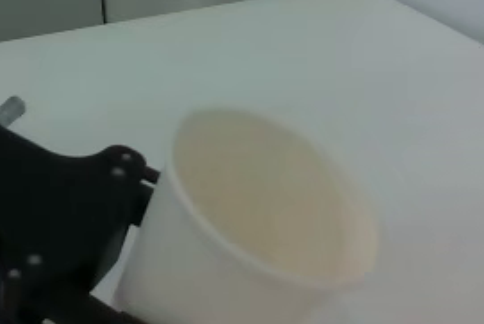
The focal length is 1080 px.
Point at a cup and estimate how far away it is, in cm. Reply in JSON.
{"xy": [254, 231], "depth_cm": 39.8}
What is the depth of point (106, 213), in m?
0.390
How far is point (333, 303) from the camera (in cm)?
48.1
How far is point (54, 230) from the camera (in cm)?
38.6
